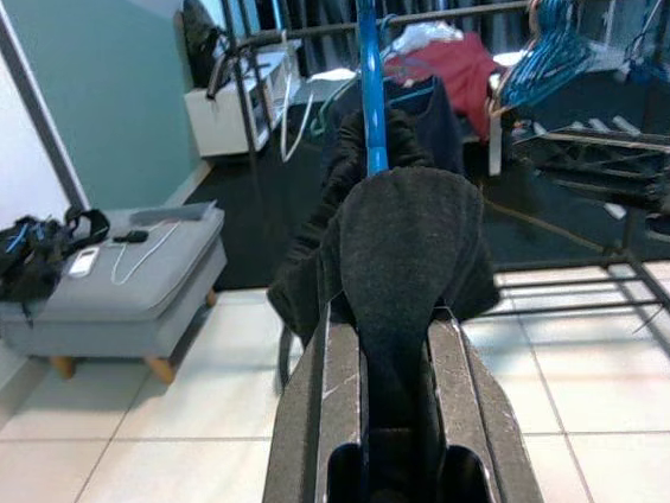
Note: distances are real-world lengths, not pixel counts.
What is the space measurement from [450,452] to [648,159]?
0.214 metres

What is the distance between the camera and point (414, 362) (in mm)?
81

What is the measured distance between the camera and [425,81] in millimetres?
992

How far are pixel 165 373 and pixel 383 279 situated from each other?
1167mm

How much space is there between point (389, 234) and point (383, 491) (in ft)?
0.152

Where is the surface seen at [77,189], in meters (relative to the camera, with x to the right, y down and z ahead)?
(-0.739, -0.179, 1.393)

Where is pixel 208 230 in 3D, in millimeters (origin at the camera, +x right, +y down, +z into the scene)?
(-320, -53, 1225)

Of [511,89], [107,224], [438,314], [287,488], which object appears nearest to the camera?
[287,488]

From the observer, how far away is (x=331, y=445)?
0.063 metres

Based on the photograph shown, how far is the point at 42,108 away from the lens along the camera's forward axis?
1.284 metres

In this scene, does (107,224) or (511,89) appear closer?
(511,89)

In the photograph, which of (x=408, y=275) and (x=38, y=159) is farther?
(x=38, y=159)

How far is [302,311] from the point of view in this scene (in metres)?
0.141

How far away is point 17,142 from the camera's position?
47.36 inches

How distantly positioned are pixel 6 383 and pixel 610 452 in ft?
4.332

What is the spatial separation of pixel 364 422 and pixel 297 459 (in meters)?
0.010

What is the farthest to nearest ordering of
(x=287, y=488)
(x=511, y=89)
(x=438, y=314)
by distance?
1. (x=511, y=89)
2. (x=438, y=314)
3. (x=287, y=488)

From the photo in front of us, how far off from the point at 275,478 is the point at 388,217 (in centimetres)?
5.6

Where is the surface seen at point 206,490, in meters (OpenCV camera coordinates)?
(-0.246, 0.458, 0.939)

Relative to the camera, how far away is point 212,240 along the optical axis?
125.9 centimetres

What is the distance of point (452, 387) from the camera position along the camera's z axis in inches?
2.81

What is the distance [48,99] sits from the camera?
130.6 cm

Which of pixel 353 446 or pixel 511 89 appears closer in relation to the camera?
pixel 353 446
